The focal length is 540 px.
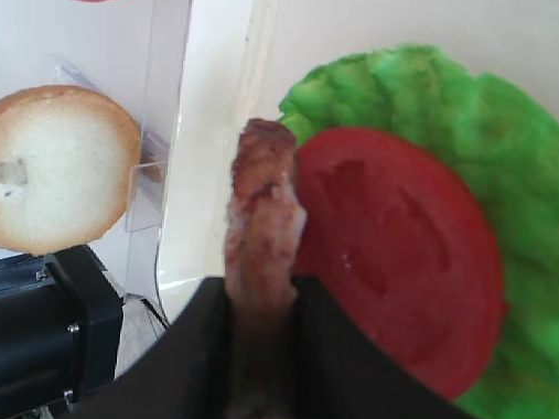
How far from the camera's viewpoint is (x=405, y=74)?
0.148m

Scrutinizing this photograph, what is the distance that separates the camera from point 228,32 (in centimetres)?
23.1

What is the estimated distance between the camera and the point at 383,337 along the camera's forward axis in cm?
15.9

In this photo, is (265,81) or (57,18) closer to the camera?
(265,81)

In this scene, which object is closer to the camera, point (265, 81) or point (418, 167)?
point (418, 167)

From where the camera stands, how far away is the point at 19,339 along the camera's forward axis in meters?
0.408

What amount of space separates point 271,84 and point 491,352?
0.453 ft

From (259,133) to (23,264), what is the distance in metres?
1.293

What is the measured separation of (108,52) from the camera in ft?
1.103

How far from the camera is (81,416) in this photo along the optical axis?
6.7 cm

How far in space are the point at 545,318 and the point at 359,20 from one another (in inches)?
4.41

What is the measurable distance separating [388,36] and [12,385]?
384 millimetres

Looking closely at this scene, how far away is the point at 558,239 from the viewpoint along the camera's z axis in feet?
0.413

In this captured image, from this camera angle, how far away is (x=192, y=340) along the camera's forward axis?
0.294 ft

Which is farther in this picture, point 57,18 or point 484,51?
point 57,18

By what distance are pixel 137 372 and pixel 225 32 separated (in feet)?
0.593

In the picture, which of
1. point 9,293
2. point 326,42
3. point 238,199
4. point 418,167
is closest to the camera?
point 238,199

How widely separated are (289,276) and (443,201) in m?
0.051

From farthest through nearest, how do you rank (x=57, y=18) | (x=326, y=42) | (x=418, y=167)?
(x=57, y=18), (x=326, y=42), (x=418, y=167)

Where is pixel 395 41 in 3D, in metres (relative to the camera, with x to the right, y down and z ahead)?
(0.038, -0.055, 0.177)

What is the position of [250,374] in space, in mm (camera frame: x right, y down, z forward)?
(-6, 33, 109)

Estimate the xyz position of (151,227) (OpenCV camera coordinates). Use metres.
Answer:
(-0.077, 0.011, 0.321)

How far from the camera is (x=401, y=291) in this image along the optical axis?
0.152 metres
